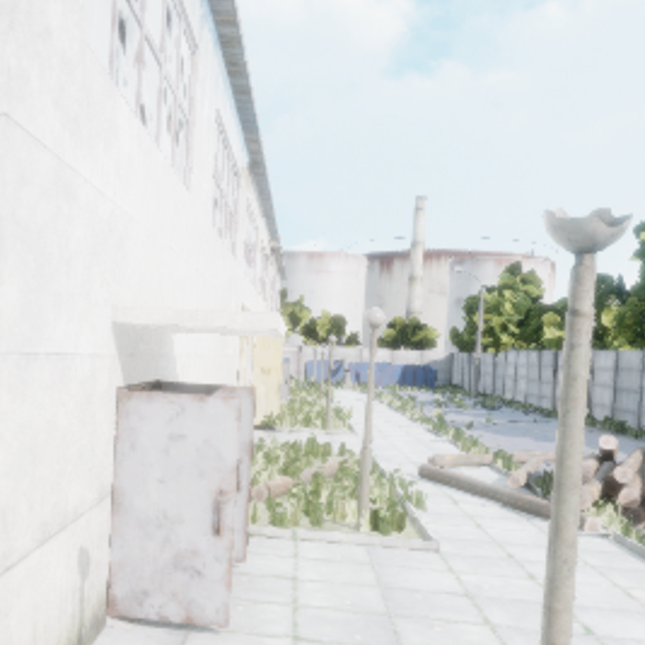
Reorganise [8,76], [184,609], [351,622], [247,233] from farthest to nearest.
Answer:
[247,233], [351,622], [184,609], [8,76]

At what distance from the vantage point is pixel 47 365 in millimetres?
4991

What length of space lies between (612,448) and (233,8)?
1120 centimetres

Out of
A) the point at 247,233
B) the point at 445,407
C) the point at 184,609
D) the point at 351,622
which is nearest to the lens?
the point at 184,609

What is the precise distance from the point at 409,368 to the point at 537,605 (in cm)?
6429

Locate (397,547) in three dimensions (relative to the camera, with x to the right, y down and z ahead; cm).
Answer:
(99, 326, 1126)

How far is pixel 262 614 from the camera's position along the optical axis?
7.79 m

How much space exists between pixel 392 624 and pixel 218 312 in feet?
12.3

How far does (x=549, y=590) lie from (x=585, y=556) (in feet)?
30.5

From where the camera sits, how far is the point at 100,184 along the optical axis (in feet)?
20.3

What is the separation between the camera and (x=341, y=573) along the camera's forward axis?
964 cm

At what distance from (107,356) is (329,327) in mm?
74935

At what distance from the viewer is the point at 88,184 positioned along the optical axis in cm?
584

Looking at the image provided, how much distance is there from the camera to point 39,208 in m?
4.75

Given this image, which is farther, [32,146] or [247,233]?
[247,233]

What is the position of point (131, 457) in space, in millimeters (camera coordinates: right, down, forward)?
(-1832, 1296, 7059)

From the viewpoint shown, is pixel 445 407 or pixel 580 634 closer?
pixel 580 634

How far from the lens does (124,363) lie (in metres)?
7.33

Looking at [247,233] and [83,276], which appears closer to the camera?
[83,276]

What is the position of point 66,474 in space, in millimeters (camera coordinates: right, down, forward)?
(-1945, 1157, 5523)

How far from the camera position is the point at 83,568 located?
6098 mm

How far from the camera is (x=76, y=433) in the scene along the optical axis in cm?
575

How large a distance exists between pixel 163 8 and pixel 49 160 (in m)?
4.77
